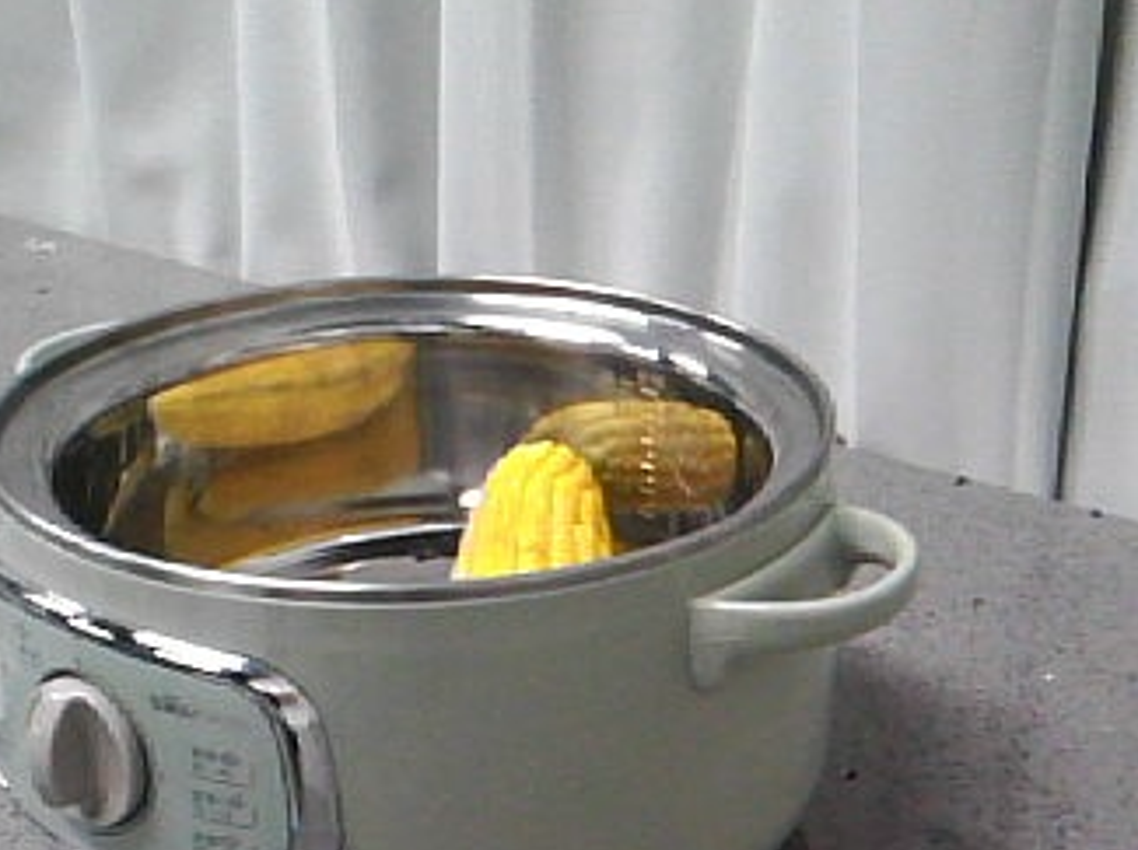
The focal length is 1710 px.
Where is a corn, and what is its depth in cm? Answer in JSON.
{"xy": [544, 515], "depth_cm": 50.2}
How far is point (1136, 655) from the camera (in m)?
0.637
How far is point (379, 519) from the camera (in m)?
0.595
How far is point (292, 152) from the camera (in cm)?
99.3
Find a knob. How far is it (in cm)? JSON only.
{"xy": [85, 746], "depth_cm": 42.3}
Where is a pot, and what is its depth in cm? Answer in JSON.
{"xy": [316, 760], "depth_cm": 40.1}
